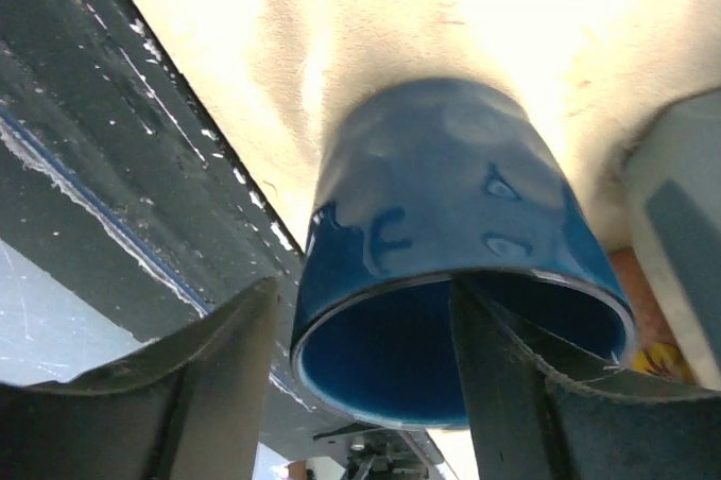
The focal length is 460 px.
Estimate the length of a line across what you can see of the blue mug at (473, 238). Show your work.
Actual size ~ 8.1 cm
Edges: (296, 309), (576, 198)
Size in the image = sqrt((576 - 296)**2 + (309 - 198)**2) = 301 px
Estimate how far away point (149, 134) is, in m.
0.16
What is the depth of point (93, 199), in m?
0.18
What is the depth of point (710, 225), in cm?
13.0
